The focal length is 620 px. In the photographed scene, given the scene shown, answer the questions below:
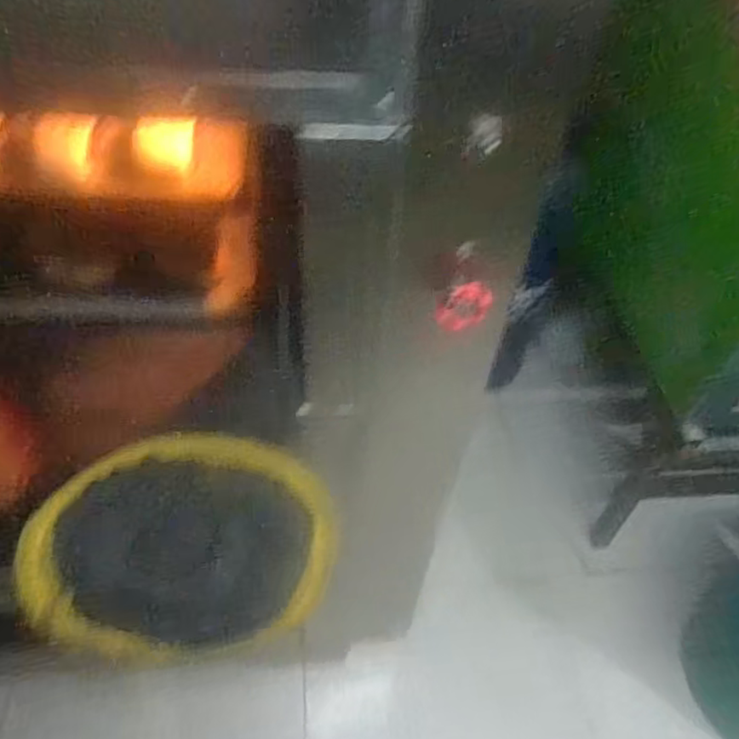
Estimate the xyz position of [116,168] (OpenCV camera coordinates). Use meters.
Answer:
(-0.256, -0.203, 0.627)

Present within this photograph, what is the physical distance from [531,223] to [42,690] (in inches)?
59.91

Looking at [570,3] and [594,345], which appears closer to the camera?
[570,3]

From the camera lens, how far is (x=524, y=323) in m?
1.723

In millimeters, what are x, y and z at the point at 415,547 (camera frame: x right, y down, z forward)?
(104, 399, 1391)

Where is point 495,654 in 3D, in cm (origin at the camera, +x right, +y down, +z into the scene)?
(27.1, 61.5, 133.7)

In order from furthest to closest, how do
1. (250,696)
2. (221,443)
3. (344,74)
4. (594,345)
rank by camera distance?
(594,345) > (250,696) > (221,443) > (344,74)

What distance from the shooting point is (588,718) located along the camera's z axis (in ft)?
4.167

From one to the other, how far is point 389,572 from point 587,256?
35.24 inches

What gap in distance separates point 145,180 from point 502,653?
3.898 feet

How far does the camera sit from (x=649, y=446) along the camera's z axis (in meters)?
1.463

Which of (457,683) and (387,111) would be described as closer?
(387,111)

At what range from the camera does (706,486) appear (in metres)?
1.343

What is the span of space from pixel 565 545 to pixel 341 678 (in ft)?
1.938

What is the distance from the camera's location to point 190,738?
47.48 inches

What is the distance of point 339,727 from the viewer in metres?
1.258

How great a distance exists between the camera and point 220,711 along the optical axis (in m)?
1.226

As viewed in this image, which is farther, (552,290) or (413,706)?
(552,290)

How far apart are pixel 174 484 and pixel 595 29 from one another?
1.263 meters

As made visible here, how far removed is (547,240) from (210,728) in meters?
1.340

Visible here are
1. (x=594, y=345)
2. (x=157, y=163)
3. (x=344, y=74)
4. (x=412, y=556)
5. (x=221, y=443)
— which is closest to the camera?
(x=344, y=74)

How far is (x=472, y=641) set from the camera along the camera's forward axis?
1.347 metres

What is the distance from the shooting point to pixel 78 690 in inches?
48.90
